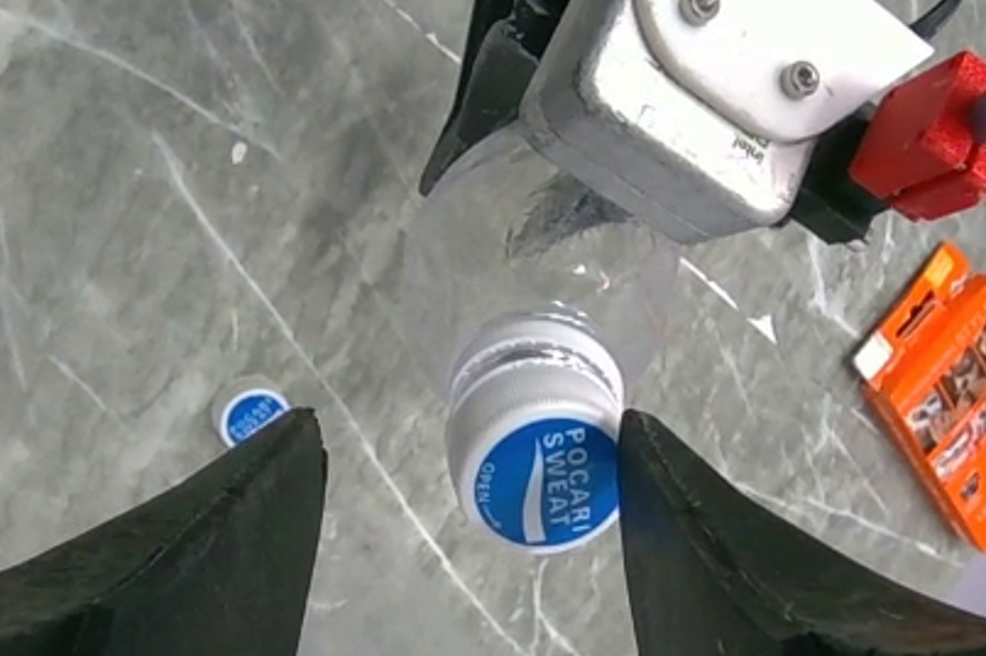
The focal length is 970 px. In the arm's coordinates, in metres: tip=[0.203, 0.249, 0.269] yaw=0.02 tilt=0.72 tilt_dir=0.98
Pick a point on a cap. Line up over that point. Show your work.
Cap: pixel (539, 387)
Spot straight below the gripper: (465, 434)
Offset right in the image ≈ 0.013 m
Offset up in the image ≈ 0.006 m
Image right, in the arm's axes = (cos(yaw), sin(yaw)) = (cos(0.02), sin(0.02)) = (1.000, 0.020)
Image up, in the arm's axes = (-sin(yaw), cos(yaw)) = (-0.020, 1.000)
Move = offset right * image right + offset up * image up = 0.013 * (1.000, 0.020) + 0.006 * (-0.020, 1.000) = (0.013, 0.006) m
Target = tip + move = (0.203, 0.249) + (0.013, 0.006) = (0.216, 0.255) m
Length of the move = sqrt(0.013^2 + 0.006^2) = 0.014 m
Lined up already (within 0.02 m)? 0.014 < 0.02, so yes
